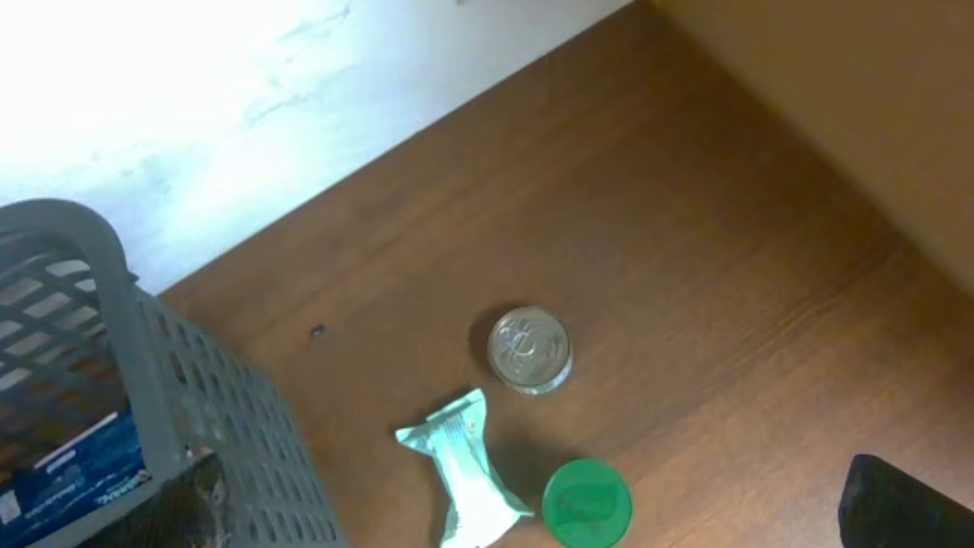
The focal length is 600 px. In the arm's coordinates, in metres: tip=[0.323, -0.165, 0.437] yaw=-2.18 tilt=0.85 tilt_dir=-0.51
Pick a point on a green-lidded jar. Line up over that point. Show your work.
Green-lidded jar: pixel (588, 491)
Where the gripper would land: (598, 519)
Error right in the image ~ -0.006 m
Error up in the image ~ 0.019 m
Image right, in the arm's axes = (cos(yaw), sin(yaw)) = (cos(-2.18), sin(-2.18)) = (-0.572, -0.820)
Image up, in the arm's axes = (-sin(yaw), cos(yaw)) = (0.820, -0.572)
Move = error right * image right + error up * image up = -0.006 * (-0.572, -0.820) + 0.019 * (0.820, -0.572) = (0.019, -0.006) m
New position = tip + move = (0.323, -0.165) + (0.019, -0.006) = (0.342, -0.171) m
Distance to move = sqrt(0.019**2 + (-0.006)**2) = 0.01992 m
Lined up before the move (within 0.02 m)? 0.01992 < 0.02, so yes
